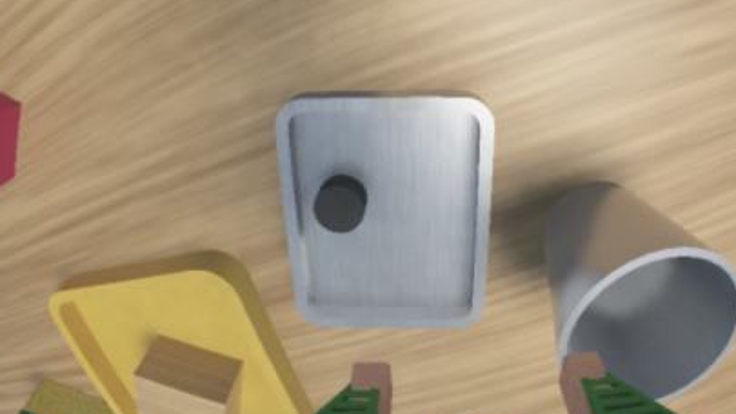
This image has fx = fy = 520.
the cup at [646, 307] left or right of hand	Right
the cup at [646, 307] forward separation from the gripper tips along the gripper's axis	8.5 centimetres
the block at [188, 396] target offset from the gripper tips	Left: 12.7 centimetres, then down: 10.3 centimetres, then forward: 8.6 centimetres
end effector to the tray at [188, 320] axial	12.0 centimetres
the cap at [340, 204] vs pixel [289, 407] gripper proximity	The cap at [340, 204]
